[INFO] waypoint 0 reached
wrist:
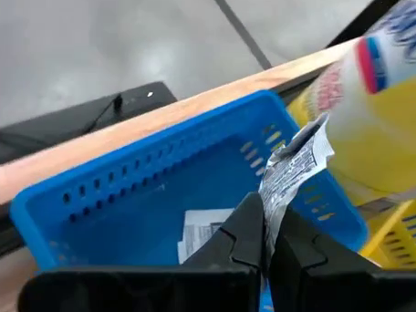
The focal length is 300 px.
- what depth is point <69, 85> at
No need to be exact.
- Around 113cm.
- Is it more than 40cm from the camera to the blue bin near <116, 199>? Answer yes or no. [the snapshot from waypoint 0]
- No.
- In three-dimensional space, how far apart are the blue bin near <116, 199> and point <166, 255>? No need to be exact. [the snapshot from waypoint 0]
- Around 4cm.
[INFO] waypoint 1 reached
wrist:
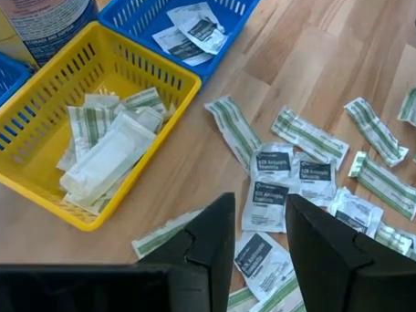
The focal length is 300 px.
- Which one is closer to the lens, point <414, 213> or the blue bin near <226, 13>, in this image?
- Point <414, 213>.
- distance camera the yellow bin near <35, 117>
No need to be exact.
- Around 26cm.
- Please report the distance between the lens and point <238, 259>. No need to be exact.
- Around 26cm.
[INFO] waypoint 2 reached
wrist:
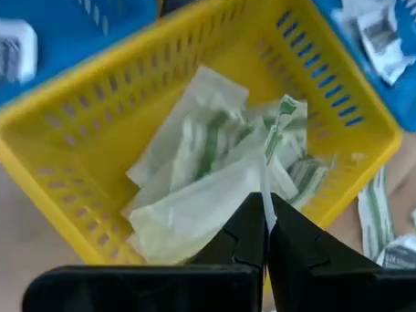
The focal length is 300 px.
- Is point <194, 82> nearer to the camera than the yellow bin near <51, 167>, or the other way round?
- The yellow bin near <51, 167>.
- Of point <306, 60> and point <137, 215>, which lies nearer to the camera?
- Point <137, 215>.
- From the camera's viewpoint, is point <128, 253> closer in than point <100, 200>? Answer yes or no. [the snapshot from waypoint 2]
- Yes.
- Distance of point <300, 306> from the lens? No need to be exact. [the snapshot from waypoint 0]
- Around 6cm.
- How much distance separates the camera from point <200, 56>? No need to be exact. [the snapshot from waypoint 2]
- Around 17cm.
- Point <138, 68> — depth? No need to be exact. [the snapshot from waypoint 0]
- Around 126cm.
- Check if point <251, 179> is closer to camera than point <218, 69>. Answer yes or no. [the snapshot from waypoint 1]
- Yes.
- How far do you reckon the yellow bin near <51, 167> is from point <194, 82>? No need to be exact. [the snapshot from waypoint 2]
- Around 9cm.
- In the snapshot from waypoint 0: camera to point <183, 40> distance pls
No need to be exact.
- Around 142cm.
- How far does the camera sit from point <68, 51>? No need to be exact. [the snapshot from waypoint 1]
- Around 26cm.
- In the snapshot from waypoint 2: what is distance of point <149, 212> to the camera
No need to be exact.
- Around 14cm.
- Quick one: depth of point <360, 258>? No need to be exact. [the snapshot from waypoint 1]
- Around 6cm.
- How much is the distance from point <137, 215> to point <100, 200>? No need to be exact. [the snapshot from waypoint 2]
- Around 3cm.
